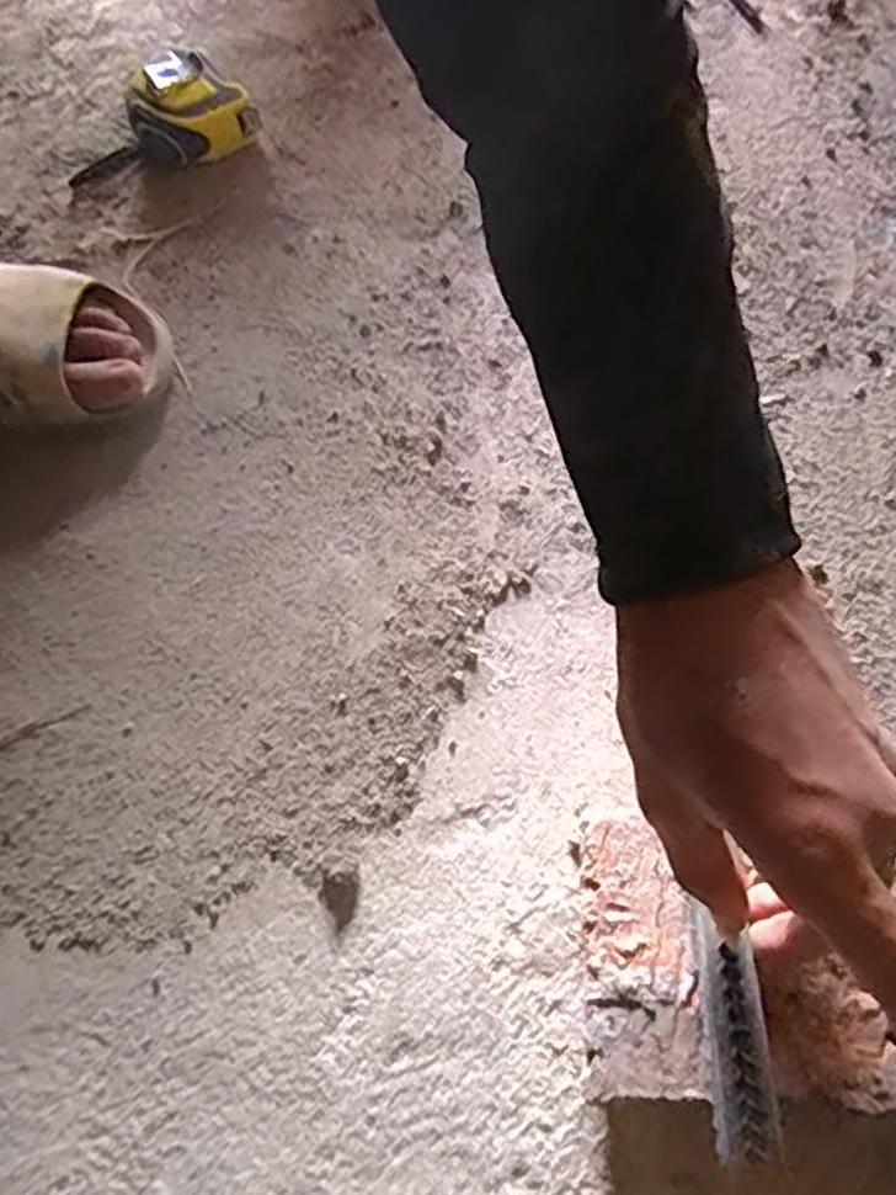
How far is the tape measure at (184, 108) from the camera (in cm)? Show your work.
Edges: (126, 111), (257, 111)
Real size ≈ 8.5 cm
Apparent size = 257 - 126 = 131 px
Focal length ≈ 850 px
Distance = focal length · real size / apparent size = 850 · 8.5 / 131 = 55.2 cm
